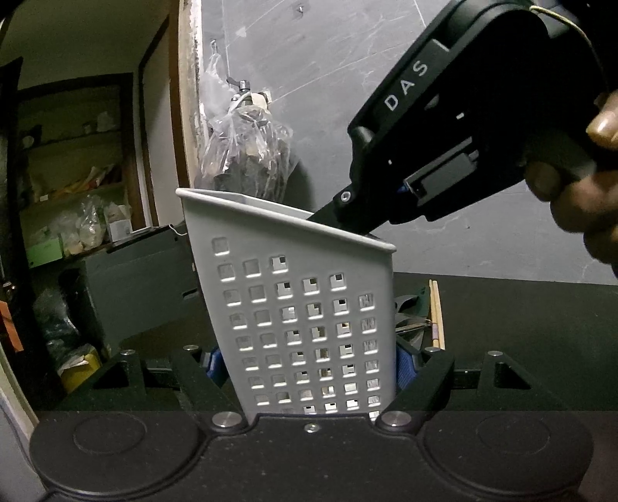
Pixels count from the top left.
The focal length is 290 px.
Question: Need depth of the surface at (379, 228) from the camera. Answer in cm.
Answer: About 55.8 centimeters from the camera.

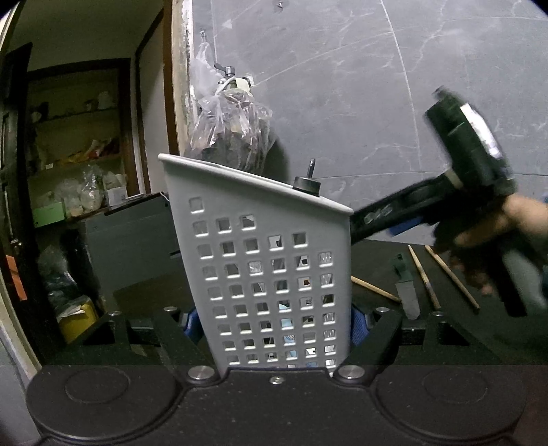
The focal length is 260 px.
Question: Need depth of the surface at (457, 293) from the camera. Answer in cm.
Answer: About 25.8 centimeters from the camera.

